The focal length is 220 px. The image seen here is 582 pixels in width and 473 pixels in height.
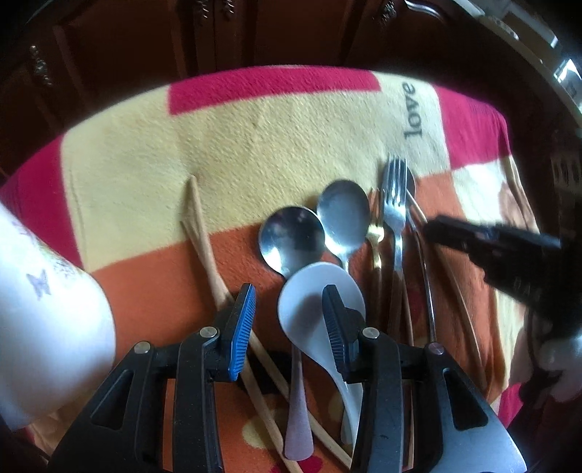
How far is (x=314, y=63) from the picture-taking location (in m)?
0.462

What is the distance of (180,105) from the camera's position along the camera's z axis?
113mm

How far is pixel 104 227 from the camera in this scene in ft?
0.380

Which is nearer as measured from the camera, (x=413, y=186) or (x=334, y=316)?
(x=334, y=316)

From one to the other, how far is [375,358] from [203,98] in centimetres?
16.3

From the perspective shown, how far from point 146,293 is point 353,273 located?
13.4cm

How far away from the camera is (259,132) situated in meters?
0.133

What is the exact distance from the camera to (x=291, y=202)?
147mm

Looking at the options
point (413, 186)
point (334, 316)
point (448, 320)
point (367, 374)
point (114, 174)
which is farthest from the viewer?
point (413, 186)

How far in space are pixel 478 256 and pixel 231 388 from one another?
16.6cm

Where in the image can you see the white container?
[44,309]

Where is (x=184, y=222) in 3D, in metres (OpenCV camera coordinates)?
(-0.065, -0.010, 0.131)

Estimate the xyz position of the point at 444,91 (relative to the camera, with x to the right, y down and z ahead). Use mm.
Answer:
(177, -166, 164)

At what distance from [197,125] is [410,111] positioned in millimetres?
177

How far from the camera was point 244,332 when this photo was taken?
88 millimetres

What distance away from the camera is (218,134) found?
12.6 cm

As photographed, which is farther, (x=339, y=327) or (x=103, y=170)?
(x=103, y=170)

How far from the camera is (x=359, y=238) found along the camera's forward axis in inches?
5.74
